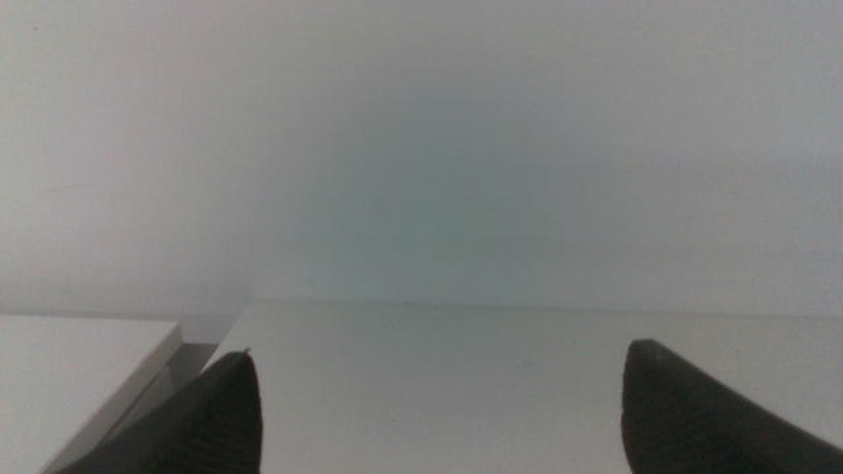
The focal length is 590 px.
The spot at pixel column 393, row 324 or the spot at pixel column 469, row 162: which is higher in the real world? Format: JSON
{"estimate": "spot at pixel column 469, row 162"}
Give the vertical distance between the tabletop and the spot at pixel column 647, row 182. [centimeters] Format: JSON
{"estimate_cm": 14.8}
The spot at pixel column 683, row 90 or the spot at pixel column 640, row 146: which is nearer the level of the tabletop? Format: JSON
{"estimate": "spot at pixel column 640, row 146"}
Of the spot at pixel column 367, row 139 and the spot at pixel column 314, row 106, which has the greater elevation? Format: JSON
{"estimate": "spot at pixel column 314, row 106"}
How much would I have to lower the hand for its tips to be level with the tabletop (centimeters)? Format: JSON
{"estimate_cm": 21.8}
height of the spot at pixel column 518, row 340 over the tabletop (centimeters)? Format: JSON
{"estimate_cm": 0.0}
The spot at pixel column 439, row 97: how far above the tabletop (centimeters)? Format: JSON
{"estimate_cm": 22.9}
